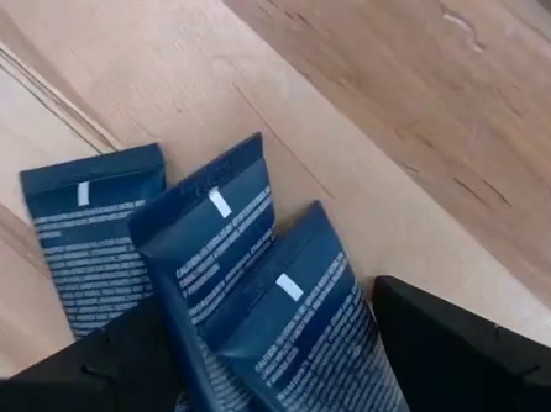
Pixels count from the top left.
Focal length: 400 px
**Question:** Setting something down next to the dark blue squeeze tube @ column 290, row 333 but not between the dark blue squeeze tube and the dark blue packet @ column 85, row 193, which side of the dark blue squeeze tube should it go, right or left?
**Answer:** right

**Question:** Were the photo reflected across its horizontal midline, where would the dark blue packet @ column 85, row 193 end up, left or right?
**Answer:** left

